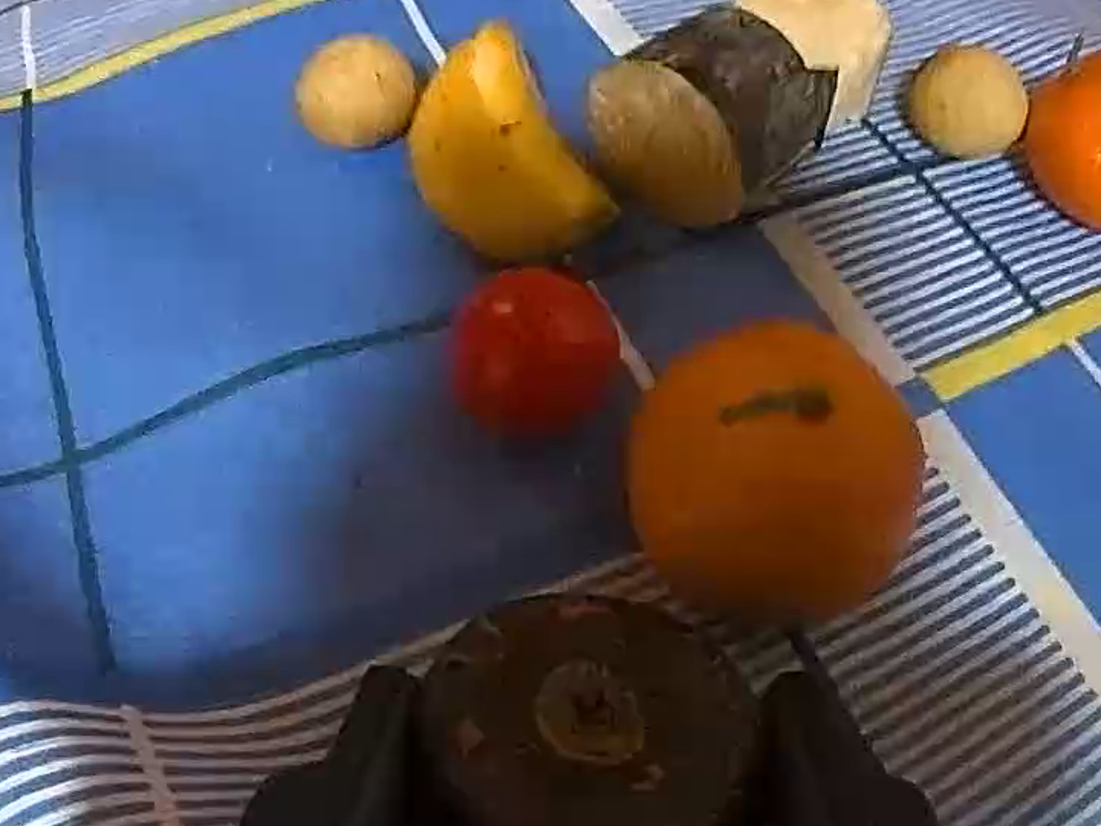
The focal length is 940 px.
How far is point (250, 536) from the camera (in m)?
0.135
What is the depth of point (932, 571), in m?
0.136
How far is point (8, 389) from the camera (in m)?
0.144
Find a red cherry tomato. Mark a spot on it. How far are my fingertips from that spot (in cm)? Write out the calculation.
Where the fingertips would meet: pixel (585, 690), depth ≈ 13.1 cm
Red cherry tomato: pixel (532, 351), depth ≈ 13.2 cm
Ahead = object depth − fingertip depth = 13.2 − 13.1 = 0.1 cm
Right of the fingertips ≈ -0.7 cm
Down from the fingertips ≈ -4.8 cm
Distance = √(ahead² + right² + down²) = √(0.1² + (-0.7)² + (-4.8)²) = 4.9 cm
